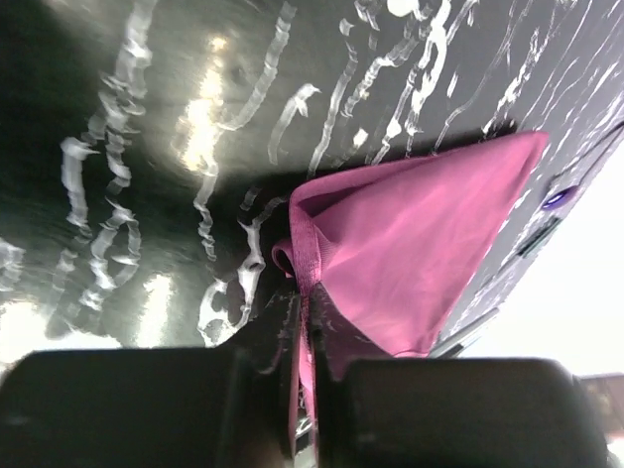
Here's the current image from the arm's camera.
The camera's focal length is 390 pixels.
<question>What's the z-distance of the spot at pixel (31, 153) from the camera?
A. 4.5 cm
B. 8.0 cm</question>
<answer>B</answer>
<question>What's the spatial distance between the spot at pixel (211, 280) and the spot at pixel (339, 348)?
A. 7.4 cm
B. 27.6 cm
C. 14.2 cm
D. 3.8 cm</question>
<answer>A</answer>
<question>Depth reading at the spot at pixel (2, 318)?
A. 9.6 cm
B. 4.5 cm</question>
<answer>A</answer>
<question>Depth estimate for the spot at pixel (552, 97), please.
A. 28.1 cm
B. 59.8 cm
C. 41.0 cm</question>
<answer>A</answer>
<question>camera to the spot at pixel (25, 320) distance pls
A. 3.4 cm
B. 17.1 cm
C. 10.0 cm
D. 5.9 cm</question>
<answer>C</answer>
<question>Say which is more distant from the camera: the spot at pixel (339, 348) or the spot at pixel (177, 150).
A. the spot at pixel (339, 348)
B. the spot at pixel (177, 150)</question>
<answer>B</answer>
<question>How far is the spot at pixel (211, 280) from me, looking through this camera?
A. 9.0 cm
B. 14.1 cm</question>
<answer>B</answer>
